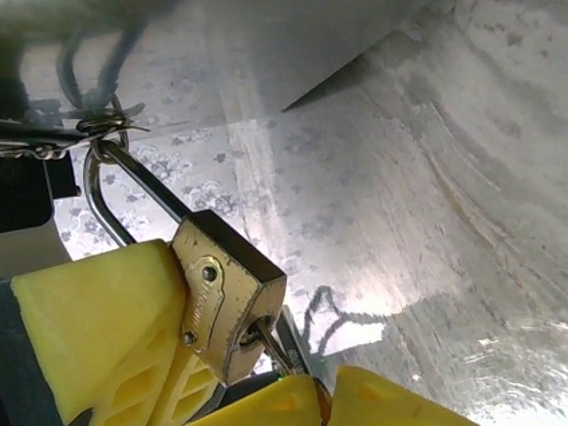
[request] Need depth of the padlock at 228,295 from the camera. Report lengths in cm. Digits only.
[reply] 10.6
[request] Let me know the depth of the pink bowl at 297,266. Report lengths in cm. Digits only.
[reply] Not visible.
